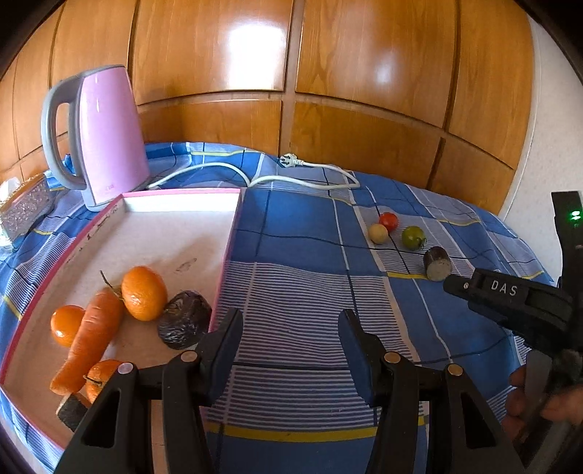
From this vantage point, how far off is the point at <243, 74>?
It's roughly 0.339 meters from the lens.
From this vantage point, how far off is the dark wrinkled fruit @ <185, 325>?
It's roughly 0.118 meters from the lens.
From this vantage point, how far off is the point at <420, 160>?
It's roughly 0.451 meters from the lens.
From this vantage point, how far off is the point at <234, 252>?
It's roughly 0.224 meters from the lens.
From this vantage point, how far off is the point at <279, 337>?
It's roughly 0.156 meters from the lens.
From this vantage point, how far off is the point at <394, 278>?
It's roughly 0.223 meters from the lens.
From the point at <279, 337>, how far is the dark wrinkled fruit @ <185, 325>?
About 0.069 meters apart.
